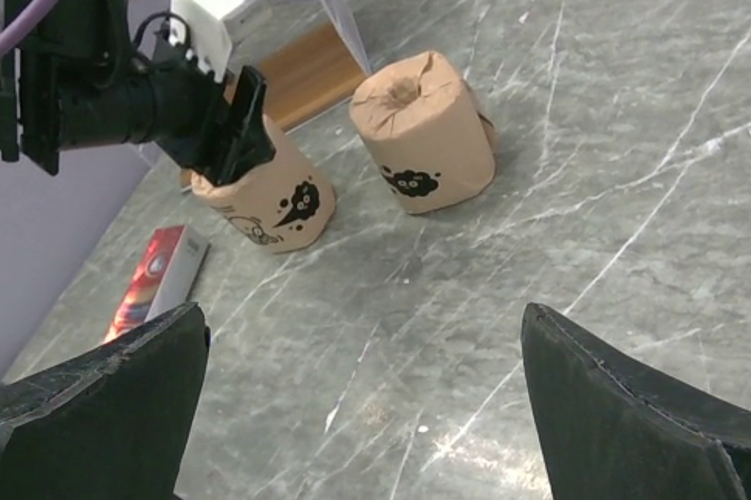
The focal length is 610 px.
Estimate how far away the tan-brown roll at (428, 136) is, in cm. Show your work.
Real span: about 14.3 cm
Edge pixels: (386, 66), (465, 198)
Span in the image = sqrt((465 - 386)^2 + (198 - 66)^2) = 154 px
Distance = focal length * real span / span in the image = 610 * 14.3 / 154 = 56.6 cm
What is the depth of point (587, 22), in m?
0.65
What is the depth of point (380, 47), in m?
0.81
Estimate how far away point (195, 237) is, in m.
0.71
